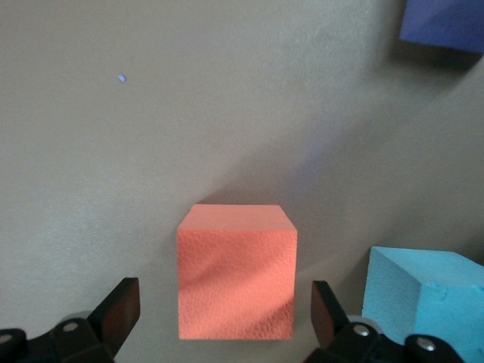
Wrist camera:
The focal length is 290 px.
From the wrist camera view, how far is the orange block @ (x=235, y=271) from the fingertips? Answer in a sentence. Answer: The orange block @ (x=235, y=271) is 2.7 centimetres away.
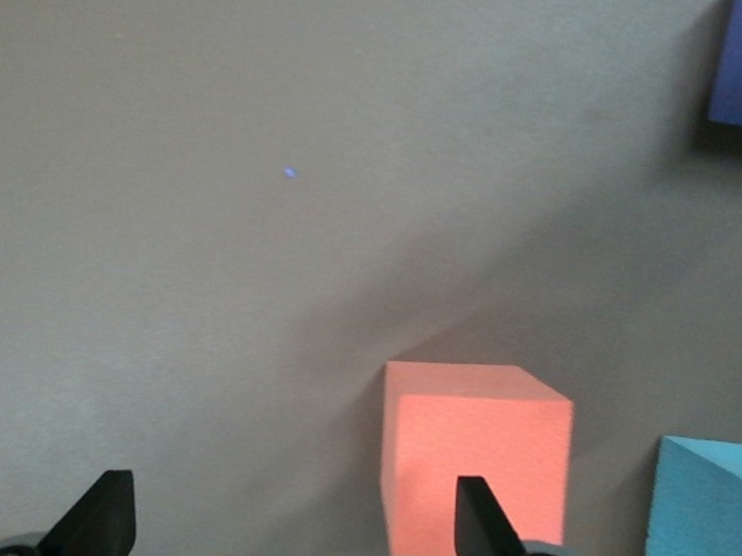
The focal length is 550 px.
From the wrist camera view, how far is the orange foam cube @ (x=478, y=457) from the fingertips? Answer in a sentence. Answer: The orange foam cube @ (x=478, y=457) is 6.7 centimetres away.
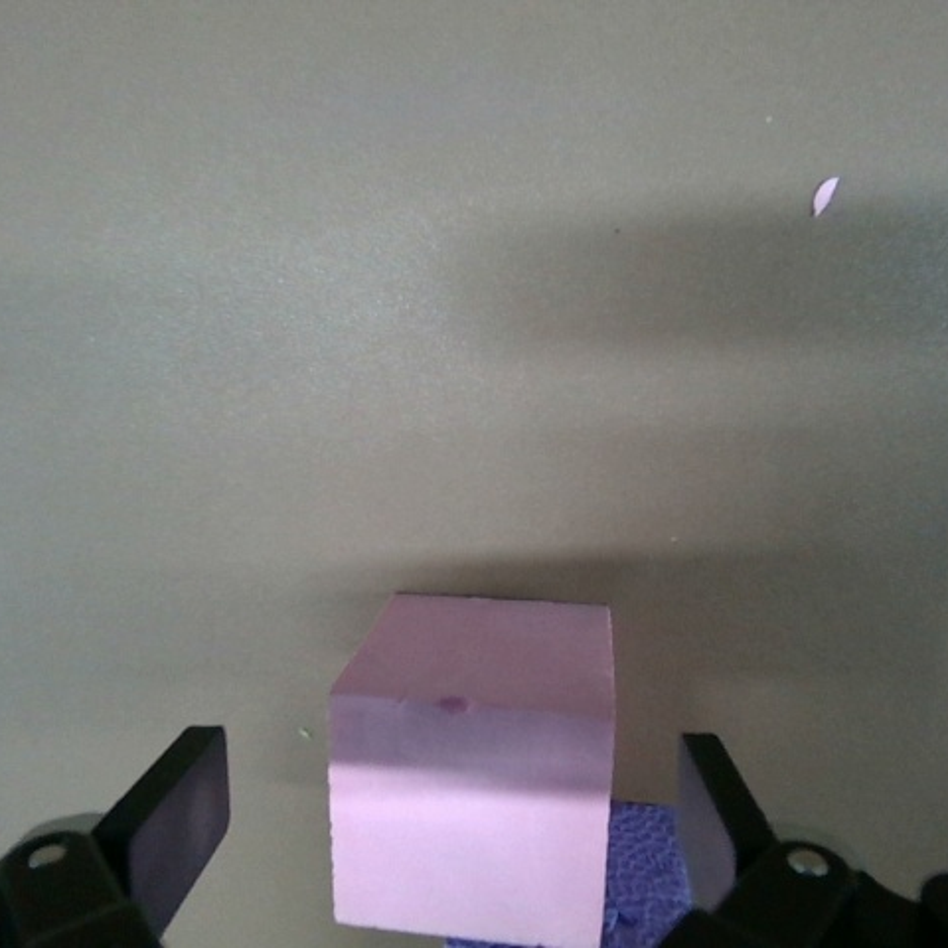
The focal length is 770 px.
From the wrist camera view, how far is the pink block @ (x=471, y=789) from the fingertips? Answer in a sentence. Answer: The pink block @ (x=471, y=789) is 0.6 centimetres away.
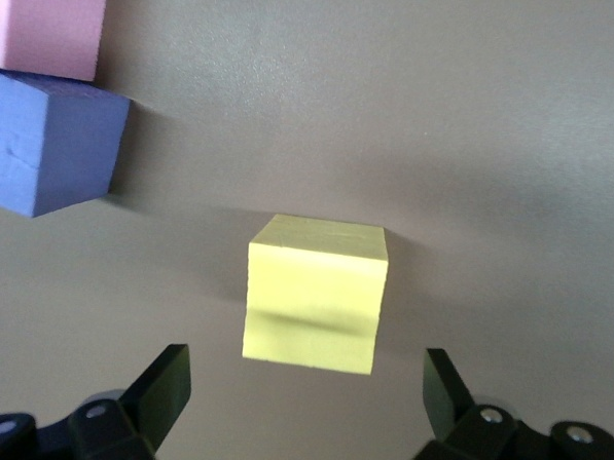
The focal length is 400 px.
From the wrist camera view, how far is the loose pink block @ (x=51, y=18) from the fingertips? Answer in a sentence. Answer: The loose pink block @ (x=51, y=18) is 20.2 centimetres away.
